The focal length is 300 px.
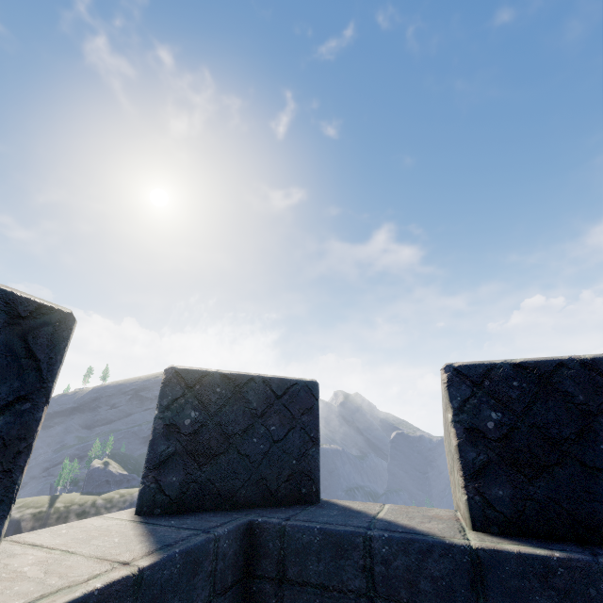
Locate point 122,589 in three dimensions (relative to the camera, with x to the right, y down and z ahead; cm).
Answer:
(-66, 106, 111)

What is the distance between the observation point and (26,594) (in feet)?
3.20

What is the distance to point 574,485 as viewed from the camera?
5.50 ft

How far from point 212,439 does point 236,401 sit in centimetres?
32

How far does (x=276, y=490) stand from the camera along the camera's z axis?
234 cm

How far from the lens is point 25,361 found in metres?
1.15

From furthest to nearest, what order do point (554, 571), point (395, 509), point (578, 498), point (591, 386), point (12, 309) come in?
point (395, 509) > point (591, 386) > point (578, 498) > point (554, 571) > point (12, 309)

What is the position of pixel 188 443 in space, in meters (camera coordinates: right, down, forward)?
(-0.83, 1.04, 2.21)

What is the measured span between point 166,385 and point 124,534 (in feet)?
3.03

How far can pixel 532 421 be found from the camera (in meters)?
1.85

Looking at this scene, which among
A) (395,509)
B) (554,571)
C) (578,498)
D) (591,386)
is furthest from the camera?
(395,509)

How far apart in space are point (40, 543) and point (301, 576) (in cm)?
134

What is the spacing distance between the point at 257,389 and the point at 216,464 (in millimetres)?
620

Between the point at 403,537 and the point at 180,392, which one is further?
the point at 180,392

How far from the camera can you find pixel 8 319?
112cm

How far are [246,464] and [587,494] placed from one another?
2.10m

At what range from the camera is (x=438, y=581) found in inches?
59.5

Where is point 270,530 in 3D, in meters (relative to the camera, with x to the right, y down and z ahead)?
(-0.19, 1.42, 1.87)

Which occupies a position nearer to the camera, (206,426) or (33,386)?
(33,386)

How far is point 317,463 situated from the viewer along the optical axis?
8.36 feet

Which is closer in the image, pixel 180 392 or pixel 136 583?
pixel 136 583

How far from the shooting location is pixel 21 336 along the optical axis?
45.3 inches

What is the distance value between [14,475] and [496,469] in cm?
236
